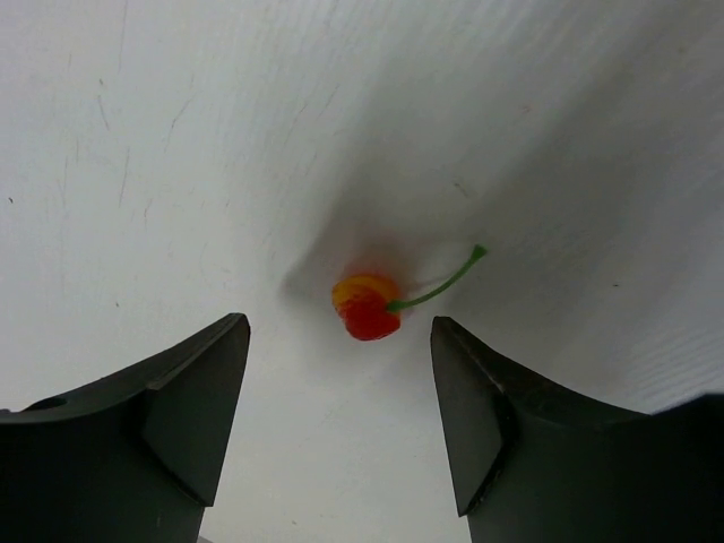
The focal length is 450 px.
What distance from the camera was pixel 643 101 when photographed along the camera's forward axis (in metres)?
0.096

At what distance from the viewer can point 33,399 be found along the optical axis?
322 mm

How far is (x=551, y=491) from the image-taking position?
0.201ft

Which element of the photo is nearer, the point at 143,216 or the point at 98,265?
the point at 143,216

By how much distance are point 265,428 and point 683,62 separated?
0.231 m

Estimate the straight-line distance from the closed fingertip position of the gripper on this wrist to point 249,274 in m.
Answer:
0.042

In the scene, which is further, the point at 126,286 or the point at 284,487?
the point at 284,487

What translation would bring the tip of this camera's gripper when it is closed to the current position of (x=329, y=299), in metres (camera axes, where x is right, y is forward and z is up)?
(-0.003, 0.015, 0.008)

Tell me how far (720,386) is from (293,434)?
0.186 m

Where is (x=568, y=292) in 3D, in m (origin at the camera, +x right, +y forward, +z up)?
(0.065, 0.133, -0.005)

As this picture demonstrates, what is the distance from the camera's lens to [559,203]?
0.116m

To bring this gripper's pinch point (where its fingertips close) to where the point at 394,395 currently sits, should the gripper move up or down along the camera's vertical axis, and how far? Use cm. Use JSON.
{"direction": "down", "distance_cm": 3.4}

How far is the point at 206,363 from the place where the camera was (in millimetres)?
109

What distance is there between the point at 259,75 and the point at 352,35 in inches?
1.11

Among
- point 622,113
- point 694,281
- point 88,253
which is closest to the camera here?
point 622,113

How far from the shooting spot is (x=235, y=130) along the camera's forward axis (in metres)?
0.131

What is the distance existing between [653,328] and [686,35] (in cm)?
8.1

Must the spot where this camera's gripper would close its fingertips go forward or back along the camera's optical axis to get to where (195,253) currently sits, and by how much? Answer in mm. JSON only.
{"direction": "forward", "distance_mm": 20}

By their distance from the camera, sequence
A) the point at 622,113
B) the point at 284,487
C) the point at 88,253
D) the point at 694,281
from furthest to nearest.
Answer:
the point at 284,487 > the point at 88,253 > the point at 694,281 > the point at 622,113

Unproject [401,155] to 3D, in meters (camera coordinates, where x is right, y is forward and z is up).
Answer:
(0.013, 0.121, 0.033)

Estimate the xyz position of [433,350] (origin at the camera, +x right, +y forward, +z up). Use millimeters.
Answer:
(26, 144, -24)

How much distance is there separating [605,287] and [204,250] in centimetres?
13.6

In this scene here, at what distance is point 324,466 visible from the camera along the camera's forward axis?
0.253 m

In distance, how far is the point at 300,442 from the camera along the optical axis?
0.797 feet

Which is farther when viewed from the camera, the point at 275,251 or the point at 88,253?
the point at 88,253

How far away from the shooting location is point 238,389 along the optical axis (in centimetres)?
13.7

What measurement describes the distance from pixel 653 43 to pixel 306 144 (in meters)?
0.084
